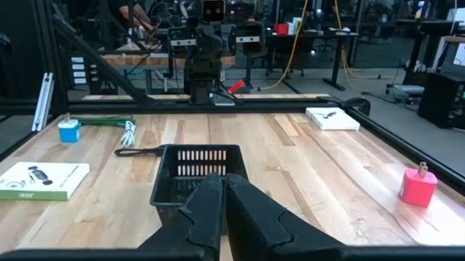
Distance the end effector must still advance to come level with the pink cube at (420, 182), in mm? About 247 millimetres.
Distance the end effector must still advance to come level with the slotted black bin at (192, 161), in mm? About 318 millimetres.
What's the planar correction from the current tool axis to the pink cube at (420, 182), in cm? Right by 28.0 centimetres; down by 13.6 centimetres.
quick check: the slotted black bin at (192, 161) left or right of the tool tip Left.
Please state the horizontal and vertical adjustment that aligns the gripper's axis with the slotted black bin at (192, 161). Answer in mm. Left by 23 millimetres; down by 138 millimetres.
